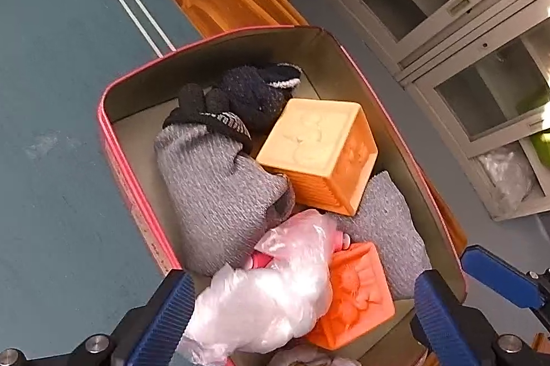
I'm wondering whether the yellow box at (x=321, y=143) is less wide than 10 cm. yes
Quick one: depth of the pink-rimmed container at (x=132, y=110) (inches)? about 8.0 in
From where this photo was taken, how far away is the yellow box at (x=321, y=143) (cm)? about 19.9 cm
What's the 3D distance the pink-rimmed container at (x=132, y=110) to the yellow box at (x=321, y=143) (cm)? about 12.6 cm
